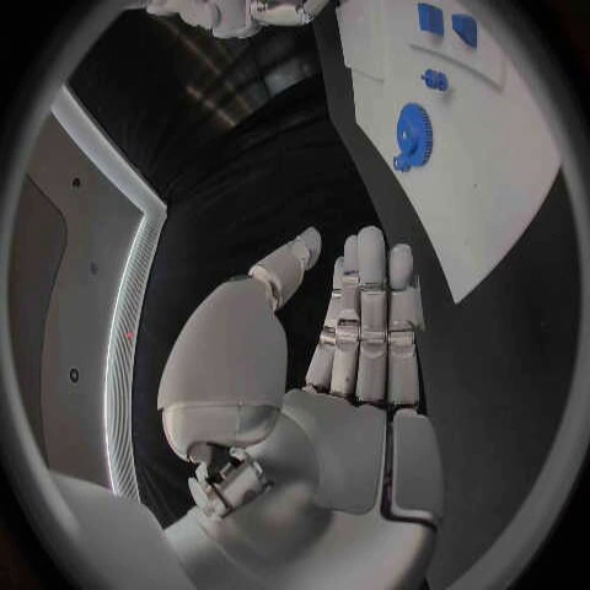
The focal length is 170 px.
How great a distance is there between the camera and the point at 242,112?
38.57 inches

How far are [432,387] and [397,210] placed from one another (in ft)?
0.860

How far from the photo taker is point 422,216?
0.175m

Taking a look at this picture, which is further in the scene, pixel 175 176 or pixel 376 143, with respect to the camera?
pixel 175 176

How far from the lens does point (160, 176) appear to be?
108.9 cm

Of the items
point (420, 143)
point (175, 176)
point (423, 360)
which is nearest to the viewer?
point (420, 143)

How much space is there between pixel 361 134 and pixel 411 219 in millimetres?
235

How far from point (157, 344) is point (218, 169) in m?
1.314

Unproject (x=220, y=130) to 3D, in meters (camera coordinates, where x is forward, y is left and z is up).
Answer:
(1.034, 0.627, 1.086)

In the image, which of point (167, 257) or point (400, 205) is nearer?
point (400, 205)

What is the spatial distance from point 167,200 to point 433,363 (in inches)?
81.65

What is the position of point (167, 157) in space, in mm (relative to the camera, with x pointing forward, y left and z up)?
(1003, 1124, 962)

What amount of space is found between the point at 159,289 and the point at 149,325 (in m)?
0.268

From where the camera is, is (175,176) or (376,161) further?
(175,176)

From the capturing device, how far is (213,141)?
108.2 centimetres

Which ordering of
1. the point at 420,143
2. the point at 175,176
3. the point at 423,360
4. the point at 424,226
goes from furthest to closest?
the point at 175,176, the point at 423,360, the point at 424,226, the point at 420,143

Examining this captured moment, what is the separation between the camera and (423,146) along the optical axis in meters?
0.117

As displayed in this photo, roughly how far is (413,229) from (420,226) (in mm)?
24

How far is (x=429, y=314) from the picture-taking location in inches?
8.34

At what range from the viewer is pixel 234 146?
3.844 feet

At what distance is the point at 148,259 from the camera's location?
1194mm

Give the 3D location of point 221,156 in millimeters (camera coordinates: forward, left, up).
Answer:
(1198, 663, 986)

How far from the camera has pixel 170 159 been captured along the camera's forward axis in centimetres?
102.1
